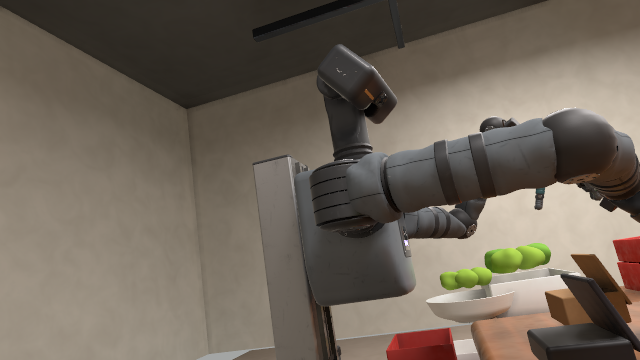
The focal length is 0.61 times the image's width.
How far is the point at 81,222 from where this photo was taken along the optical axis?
466.0cm

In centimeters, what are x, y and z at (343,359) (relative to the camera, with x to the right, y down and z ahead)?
(26.6, 203.5, 449.9)

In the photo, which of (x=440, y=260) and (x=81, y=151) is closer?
(x=81, y=151)

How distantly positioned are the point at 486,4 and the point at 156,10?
4.460 metres

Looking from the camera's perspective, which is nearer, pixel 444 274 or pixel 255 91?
pixel 444 274

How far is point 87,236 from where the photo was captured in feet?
15.410

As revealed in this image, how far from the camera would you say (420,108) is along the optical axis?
6.104 m

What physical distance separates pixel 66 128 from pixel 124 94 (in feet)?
4.225

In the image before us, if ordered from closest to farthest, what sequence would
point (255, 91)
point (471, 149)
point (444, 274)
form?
1. point (471, 149)
2. point (444, 274)
3. point (255, 91)

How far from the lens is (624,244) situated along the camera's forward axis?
232.1cm

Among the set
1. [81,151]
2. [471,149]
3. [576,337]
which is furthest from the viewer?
[81,151]

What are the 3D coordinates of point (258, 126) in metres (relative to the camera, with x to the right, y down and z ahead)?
(-1.066, -0.927, 6.877)

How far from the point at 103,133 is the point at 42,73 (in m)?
0.984

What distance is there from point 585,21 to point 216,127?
5.964 meters

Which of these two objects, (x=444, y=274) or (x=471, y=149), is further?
(x=444, y=274)

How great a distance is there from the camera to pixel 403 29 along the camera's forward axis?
5960 millimetres

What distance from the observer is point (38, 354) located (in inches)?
152.13

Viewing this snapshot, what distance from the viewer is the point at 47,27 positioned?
470.7cm

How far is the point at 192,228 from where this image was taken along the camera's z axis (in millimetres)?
6749

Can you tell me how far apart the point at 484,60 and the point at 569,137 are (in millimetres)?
6222

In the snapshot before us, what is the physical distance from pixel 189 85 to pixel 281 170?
6383 millimetres

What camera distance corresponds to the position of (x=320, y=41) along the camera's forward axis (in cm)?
591.6

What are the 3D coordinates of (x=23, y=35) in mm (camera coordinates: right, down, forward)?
(-3334, -1625, 4462)
